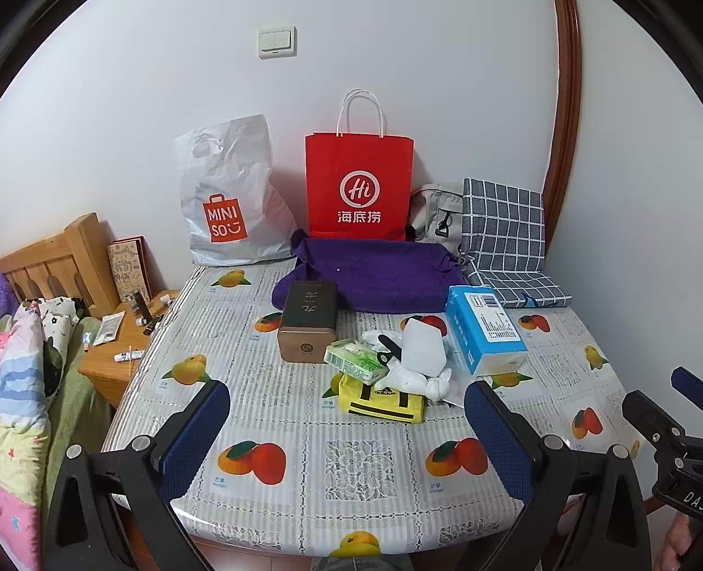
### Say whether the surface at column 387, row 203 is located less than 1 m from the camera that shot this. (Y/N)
Y

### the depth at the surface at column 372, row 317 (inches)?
Around 19.1 in

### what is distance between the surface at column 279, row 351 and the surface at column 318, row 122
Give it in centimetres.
Around 53.3 cm

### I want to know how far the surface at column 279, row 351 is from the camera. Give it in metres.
Around 0.413 m

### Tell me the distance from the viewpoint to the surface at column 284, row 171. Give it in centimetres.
Around 66.1 cm

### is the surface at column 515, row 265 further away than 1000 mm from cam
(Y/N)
N

